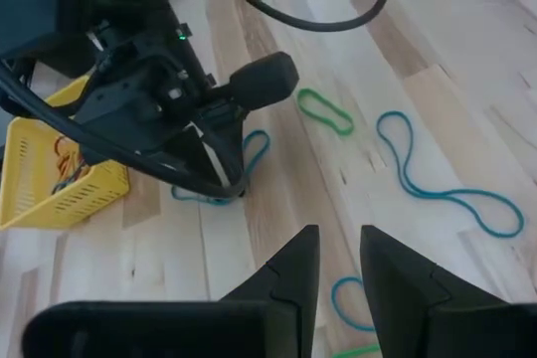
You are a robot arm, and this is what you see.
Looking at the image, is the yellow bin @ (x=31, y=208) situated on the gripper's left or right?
From what I can see, left.
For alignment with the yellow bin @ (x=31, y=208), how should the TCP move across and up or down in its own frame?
It's 0.301 metres left and 0.087 metres down.
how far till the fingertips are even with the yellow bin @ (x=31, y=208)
The yellow bin @ (x=31, y=208) is 0.205 metres ahead.
